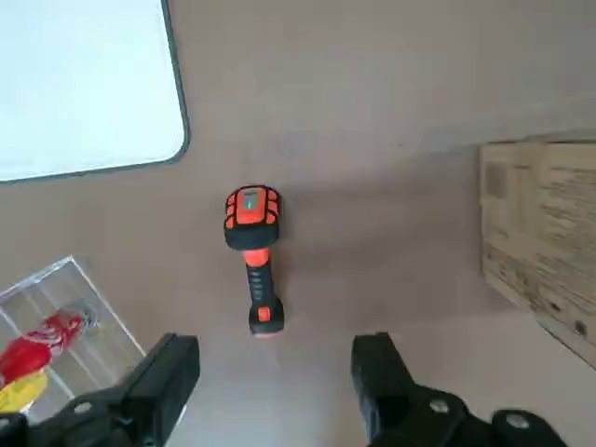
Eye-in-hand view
The distance from the camera to the surface at x=141, y=124 is 49.3 centimetres.
Of the surface at x=565, y=210 and the surface at x=134, y=202, the more distant from the viewpoint is the surface at x=134, y=202.
The Euclidean distance from the surface at x=141, y=124 to the surface at x=361, y=96 measures 30.3 centimetres.
Relative to the camera, the surface at x=104, y=356 is deeper than the surface at x=361, y=96 by 9.8 centimetres.
Measured in 3D, the distance from the surface at x=104, y=356 to the surface at x=134, y=202 is 26.1 centimetres.
Looking through the camera, the surface at x=3, y=153 is about 50.7 centimetres away.
Measured in 3D, the distance from the surface at x=565, y=210 to the surface at x=209, y=293 is 45.5 centimetres.
